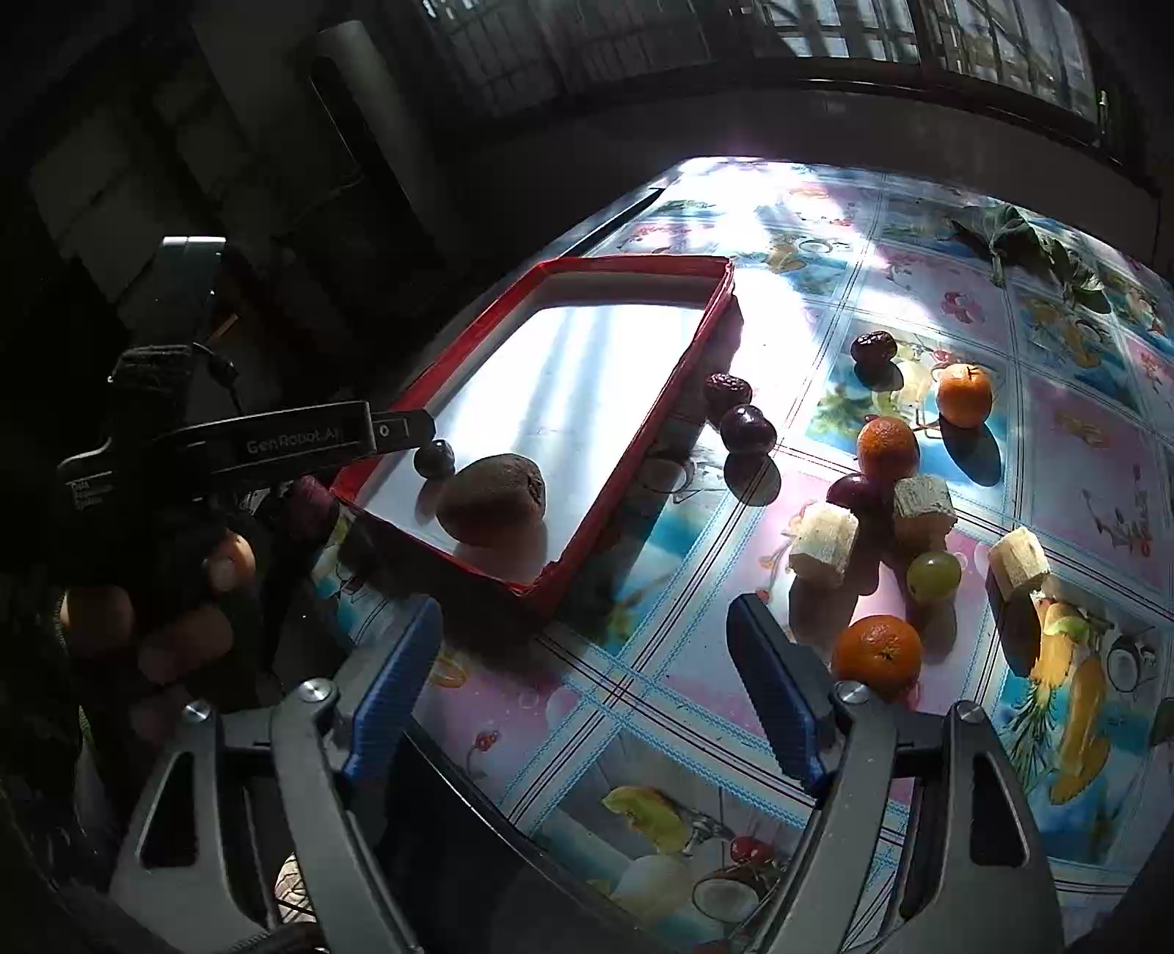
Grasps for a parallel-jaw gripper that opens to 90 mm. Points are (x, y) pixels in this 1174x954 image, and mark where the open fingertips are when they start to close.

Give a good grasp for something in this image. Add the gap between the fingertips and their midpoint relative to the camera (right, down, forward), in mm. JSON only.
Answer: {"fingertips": [[839, 357], [904, 354]], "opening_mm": 48, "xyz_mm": [184, -81, 234]}

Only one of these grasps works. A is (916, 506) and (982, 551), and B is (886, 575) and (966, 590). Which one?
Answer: B

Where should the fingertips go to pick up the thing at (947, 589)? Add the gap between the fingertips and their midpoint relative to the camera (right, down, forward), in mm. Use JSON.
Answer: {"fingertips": [[884, 589], [968, 582]], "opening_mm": 44, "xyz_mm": [148, 43, 148]}

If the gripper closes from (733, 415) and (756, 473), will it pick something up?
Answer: Yes

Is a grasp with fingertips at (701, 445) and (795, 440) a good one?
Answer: Yes

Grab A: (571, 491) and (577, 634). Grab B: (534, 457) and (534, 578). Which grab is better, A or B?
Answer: B

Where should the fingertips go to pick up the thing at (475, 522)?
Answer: [[437, 531], [566, 476]]

